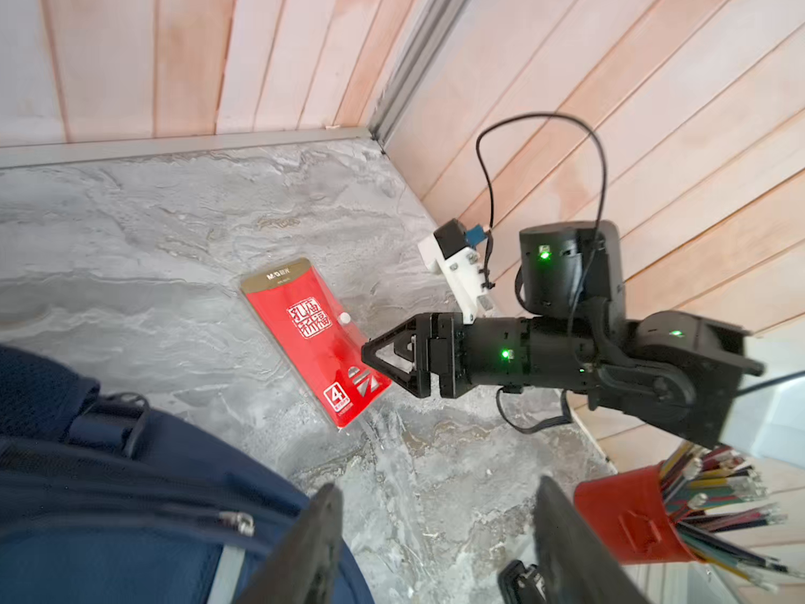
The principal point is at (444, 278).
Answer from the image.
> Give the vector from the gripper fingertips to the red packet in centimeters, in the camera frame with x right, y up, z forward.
(-13.9, 3.5, 27.1)
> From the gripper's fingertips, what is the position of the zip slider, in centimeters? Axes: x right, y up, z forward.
(-11.0, -6.8, 10.6)
